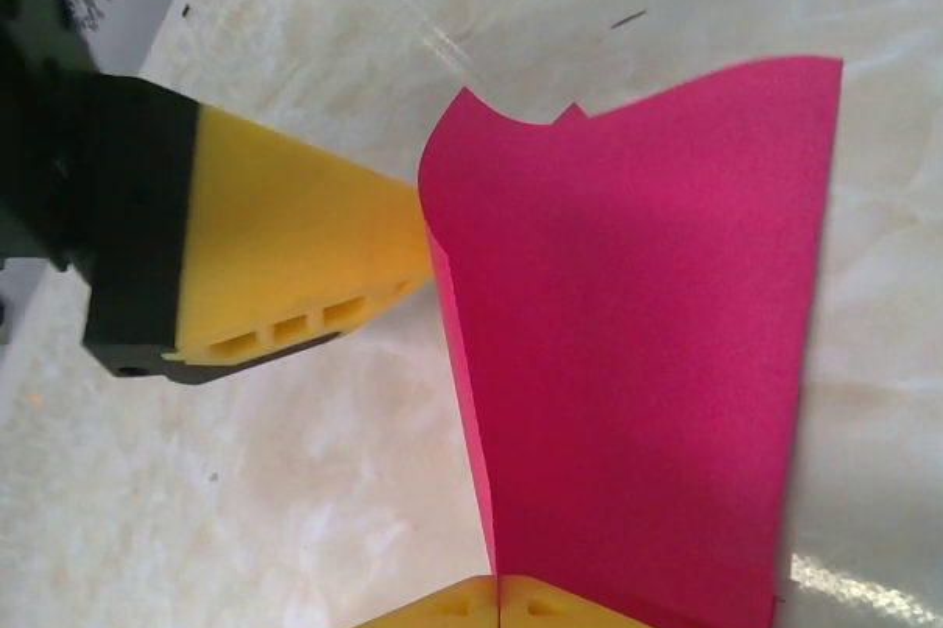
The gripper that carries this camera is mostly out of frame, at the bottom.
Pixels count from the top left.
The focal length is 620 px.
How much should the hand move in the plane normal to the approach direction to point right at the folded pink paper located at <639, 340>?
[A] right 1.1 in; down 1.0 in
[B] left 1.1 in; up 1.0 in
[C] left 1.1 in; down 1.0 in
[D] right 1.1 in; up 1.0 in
D

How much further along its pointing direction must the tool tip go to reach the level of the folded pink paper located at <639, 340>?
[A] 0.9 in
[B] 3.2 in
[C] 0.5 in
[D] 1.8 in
D

